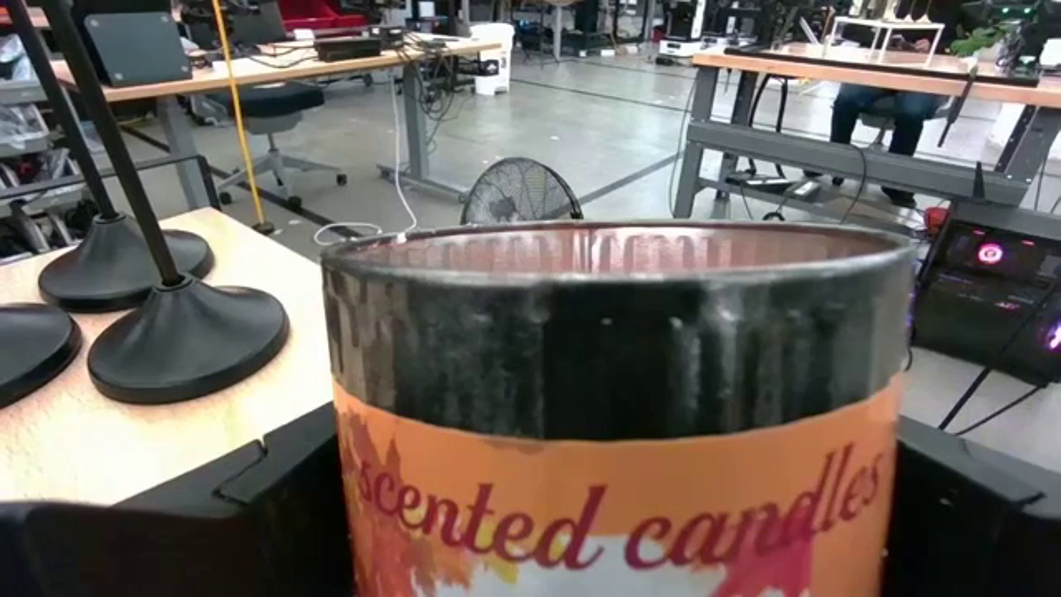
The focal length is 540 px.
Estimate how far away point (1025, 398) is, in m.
1.669
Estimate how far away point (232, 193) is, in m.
2.868
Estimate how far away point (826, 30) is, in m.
2.301
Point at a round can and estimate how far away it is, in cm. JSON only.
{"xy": [617, 387], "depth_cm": 5.1}
